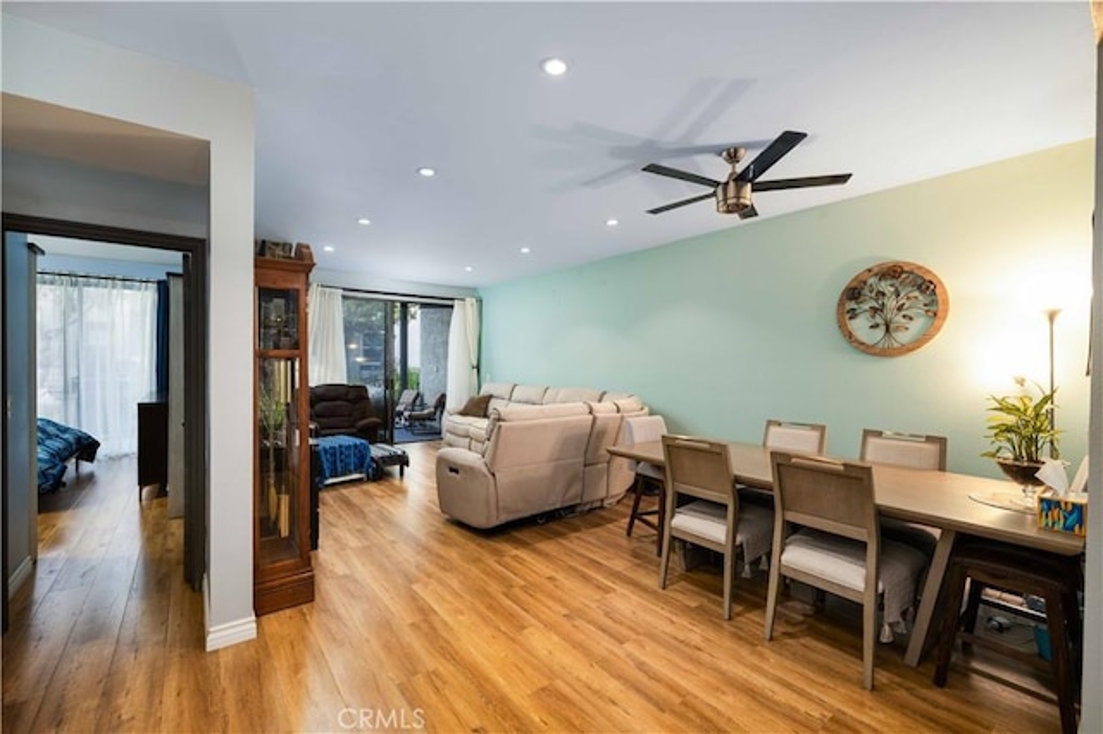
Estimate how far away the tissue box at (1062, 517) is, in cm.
172.9
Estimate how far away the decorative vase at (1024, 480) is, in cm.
205.5
